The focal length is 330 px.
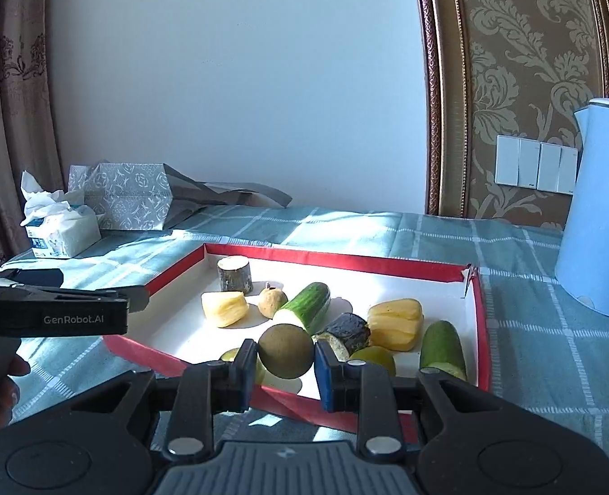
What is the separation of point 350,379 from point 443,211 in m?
0.562

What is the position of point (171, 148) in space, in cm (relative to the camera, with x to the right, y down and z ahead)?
(-36.1, -27.5, 84.7)

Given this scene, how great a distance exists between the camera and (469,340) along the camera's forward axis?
9.95 inches

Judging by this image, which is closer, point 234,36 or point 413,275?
point 413,275

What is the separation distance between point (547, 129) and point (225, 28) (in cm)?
71.9

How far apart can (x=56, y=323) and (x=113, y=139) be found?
3.260ft

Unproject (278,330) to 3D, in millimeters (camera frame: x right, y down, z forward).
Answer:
(-11, 34, 138)

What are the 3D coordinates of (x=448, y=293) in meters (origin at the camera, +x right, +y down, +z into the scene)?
(0.146, 0.045, 0.318)

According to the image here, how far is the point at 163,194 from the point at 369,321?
1.405 ft

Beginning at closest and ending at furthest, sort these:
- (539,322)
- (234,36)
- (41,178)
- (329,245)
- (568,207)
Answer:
1. (539,322)
2. (329,245)
3. (568,207)
4. (234,36)
5. (41,178)

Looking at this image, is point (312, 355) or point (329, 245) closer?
point (312, 355)

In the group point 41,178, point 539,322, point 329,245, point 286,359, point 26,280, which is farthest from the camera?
point 41,178

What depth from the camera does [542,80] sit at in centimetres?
43.7

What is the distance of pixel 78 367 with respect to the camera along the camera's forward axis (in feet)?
0.821

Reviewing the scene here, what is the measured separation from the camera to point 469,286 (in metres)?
0.306

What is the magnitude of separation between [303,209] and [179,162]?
451 millimetres

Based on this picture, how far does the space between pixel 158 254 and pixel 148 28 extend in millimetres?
709

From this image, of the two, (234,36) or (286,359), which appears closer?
(286,359)

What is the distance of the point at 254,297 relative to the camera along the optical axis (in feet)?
1.137

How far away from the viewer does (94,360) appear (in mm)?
260

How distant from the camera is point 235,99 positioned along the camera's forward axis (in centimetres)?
73.2

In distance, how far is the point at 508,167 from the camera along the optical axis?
0.517m

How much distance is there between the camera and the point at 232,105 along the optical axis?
740 mm
